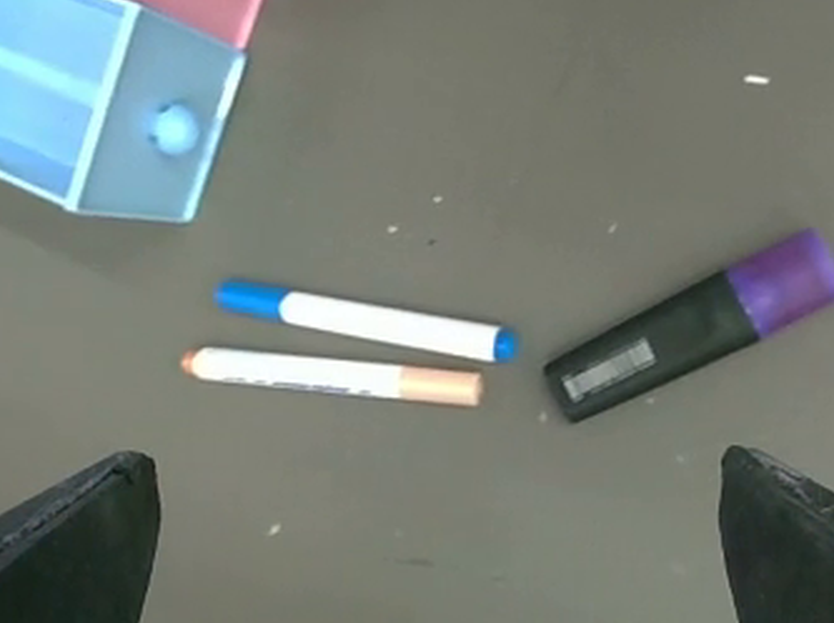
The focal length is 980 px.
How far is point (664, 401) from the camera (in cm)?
35.3
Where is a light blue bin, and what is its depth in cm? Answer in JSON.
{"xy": [26, 73], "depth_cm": 42.4}
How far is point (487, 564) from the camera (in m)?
0.372
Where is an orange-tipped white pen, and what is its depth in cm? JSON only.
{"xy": [231, 366], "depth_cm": 39.4}
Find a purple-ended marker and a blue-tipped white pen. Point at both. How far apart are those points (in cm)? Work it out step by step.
Purple-ended marker: pixel (777, 286), depth ≈ 32.6 cm
Blue-tipped white pen: pixel (432, 334), depth ≈ 36.9 cm
Gap in the image plane ≈ 11.6 cm
Depth gap = 36.9 − 32.6 = 4.3 cm
Distance = √(gap in the image plane² + depth gap²) = √(11.6² + 4.3²) = 12.4 cm
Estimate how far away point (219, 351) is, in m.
0.397
